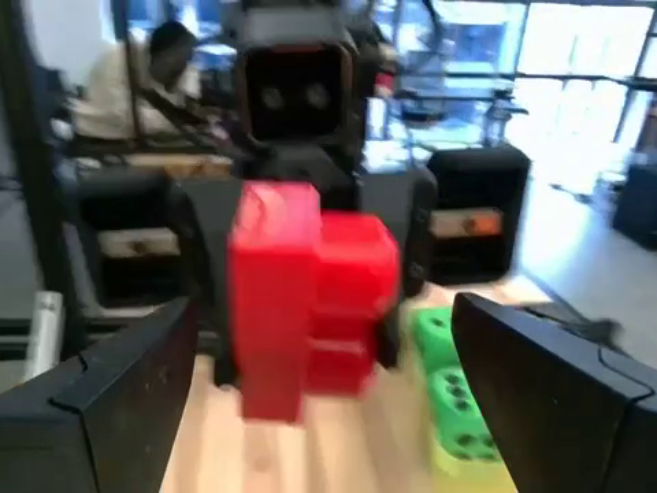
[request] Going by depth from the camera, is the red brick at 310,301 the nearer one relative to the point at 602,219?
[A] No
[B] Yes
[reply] [B]
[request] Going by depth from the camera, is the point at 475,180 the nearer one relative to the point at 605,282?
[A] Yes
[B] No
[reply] [A]
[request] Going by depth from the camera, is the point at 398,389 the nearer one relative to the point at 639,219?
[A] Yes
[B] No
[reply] [A]
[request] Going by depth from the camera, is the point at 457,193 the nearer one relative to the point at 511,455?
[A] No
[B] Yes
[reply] [A]
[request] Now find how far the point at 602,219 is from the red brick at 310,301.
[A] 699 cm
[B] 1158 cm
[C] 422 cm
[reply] [C]
